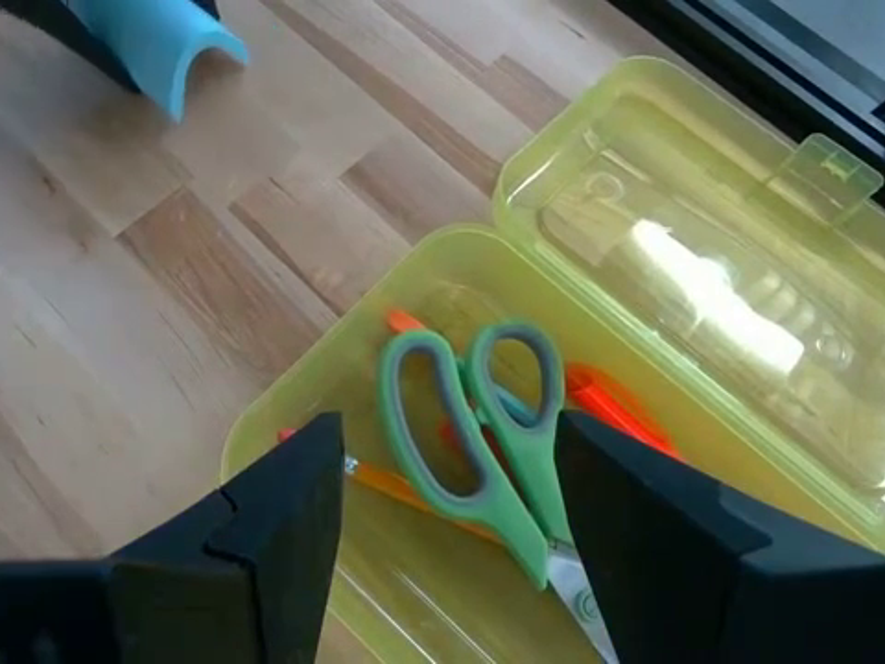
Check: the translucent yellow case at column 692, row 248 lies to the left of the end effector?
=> Nope
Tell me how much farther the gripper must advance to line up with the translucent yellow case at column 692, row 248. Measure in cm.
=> 17.9 cm
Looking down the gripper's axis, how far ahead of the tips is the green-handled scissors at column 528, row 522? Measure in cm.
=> 7.7 cm
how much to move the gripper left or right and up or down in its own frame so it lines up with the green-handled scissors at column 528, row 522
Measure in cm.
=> 3.3 cm right, then 8.0 cm down
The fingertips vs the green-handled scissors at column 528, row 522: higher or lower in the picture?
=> Higher
